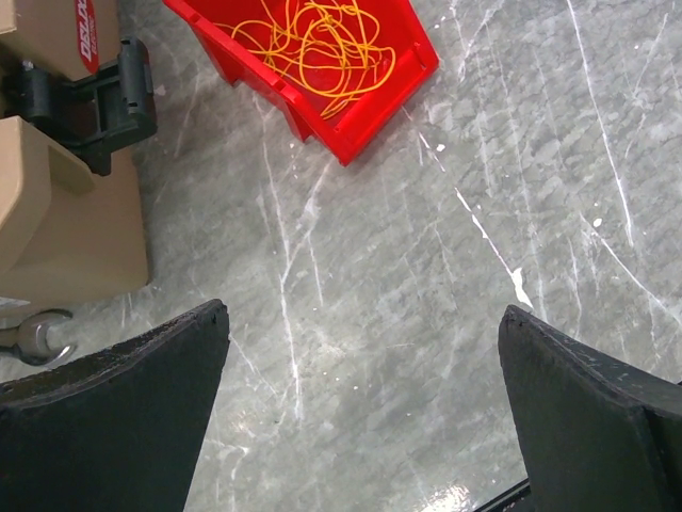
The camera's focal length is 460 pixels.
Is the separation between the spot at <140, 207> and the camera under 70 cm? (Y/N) Y
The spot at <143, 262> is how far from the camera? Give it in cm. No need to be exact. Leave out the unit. 38
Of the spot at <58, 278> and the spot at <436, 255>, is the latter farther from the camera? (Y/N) Y
